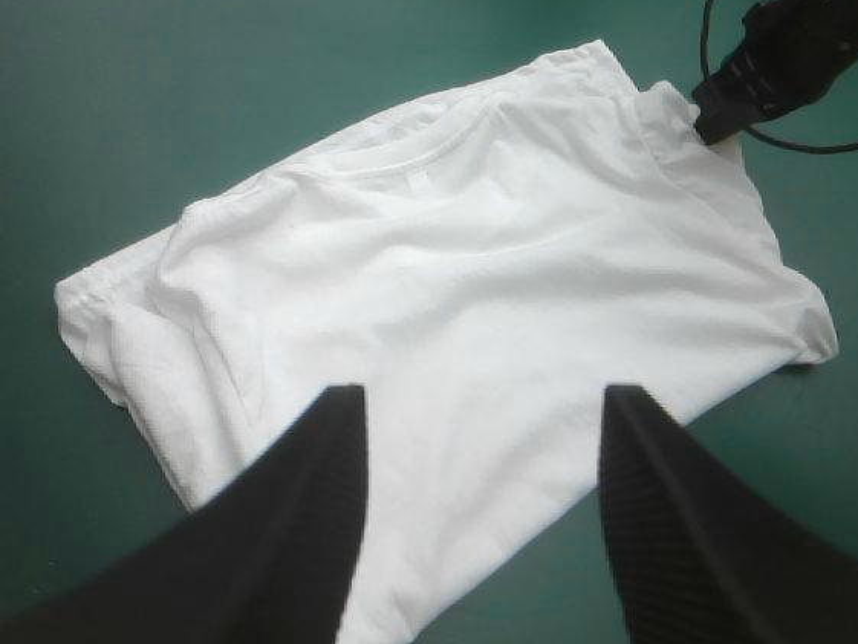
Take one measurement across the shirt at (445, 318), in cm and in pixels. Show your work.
True size ≈ 42.8 cm
Endpoints: (181, 498), (703, 145)
Size in the image = √((703 − 181)² + (498 − 145)²) = 630 px
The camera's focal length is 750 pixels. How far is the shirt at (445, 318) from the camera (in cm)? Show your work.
Depth = focal length × true size / size in the image = 750 × 42.8 / 630 = 51.0 cm
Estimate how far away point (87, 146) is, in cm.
49.4
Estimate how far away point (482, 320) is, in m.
0.496
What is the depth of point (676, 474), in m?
0.088
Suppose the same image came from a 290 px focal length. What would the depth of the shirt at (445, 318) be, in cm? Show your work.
Depth = focal length × true size / size in the image = 290 × 42.8 / 630 = 19.7 cm
